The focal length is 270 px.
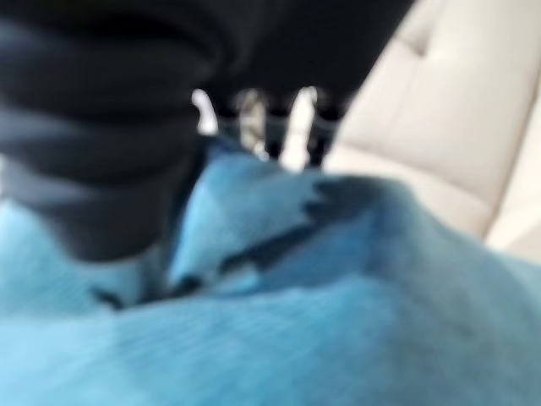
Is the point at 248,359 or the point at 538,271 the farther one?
the point at 538,271

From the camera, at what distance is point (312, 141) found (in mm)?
126

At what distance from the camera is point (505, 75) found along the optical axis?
439mm

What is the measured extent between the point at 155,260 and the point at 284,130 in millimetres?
83

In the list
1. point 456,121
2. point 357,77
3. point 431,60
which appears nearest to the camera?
point 357,77

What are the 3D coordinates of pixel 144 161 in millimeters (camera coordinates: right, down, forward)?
(-25, -12, 58)

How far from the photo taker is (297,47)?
7.2 centimetres

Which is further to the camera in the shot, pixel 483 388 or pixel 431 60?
pixel 431 60

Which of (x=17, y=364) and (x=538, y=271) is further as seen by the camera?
(x=538, y=271)

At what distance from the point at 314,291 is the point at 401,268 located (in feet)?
0.094

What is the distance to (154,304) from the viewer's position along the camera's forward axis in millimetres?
83

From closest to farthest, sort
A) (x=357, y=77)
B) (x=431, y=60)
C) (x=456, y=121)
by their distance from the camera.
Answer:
1. (x=357, y=77)
2. (x=456, y=121)
3. (x=431, y=60)

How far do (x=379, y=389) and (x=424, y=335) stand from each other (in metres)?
0.022

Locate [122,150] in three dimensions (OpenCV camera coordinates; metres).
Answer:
(-0.027, -0.013, 0.053)

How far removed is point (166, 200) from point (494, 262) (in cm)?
12.0

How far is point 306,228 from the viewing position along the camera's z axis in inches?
3.45

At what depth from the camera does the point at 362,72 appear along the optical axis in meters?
0.083

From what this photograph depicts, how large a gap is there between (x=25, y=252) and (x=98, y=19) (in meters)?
0.071

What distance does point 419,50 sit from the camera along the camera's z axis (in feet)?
1.598

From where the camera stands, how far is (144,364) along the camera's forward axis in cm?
6.1

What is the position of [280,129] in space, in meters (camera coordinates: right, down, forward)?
(0.010, -0.040, 0.123)

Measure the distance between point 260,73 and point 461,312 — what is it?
96 millimetres

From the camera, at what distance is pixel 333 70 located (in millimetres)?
81
